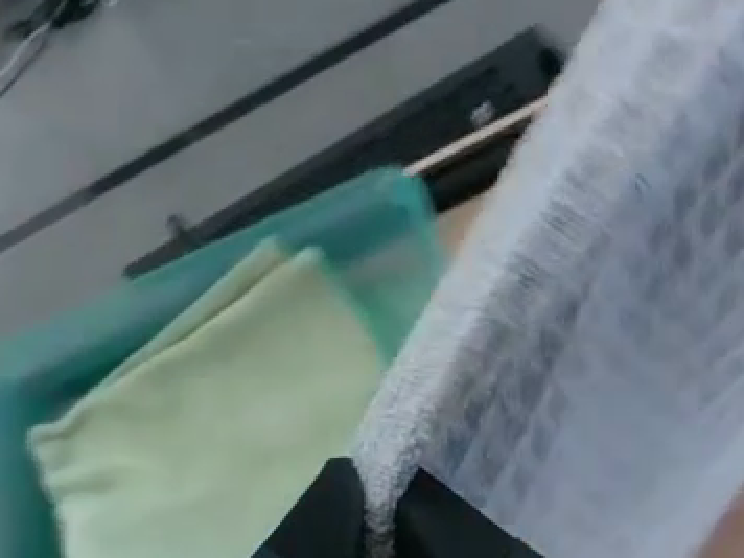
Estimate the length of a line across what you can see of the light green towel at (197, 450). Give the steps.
Actual size ≈ 19.1 cm
Edge pixels: (65, 556), (360, 321)
Size in pixels = √((360 - 65)² + (556 - 321)²) = 377 px
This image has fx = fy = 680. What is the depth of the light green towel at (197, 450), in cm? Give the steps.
Distance from the camera = focal length × actual size / size in pixels = 680 × 19.1 / 377 = 34.5 cm
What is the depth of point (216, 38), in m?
2.015
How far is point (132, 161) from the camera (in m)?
1.930
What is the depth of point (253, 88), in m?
1.855
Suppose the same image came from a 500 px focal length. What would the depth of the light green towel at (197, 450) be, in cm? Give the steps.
Distance from the camera = focal length × actual size / size in pixels = 500 × 19.1 / 377 = 25.3 cm
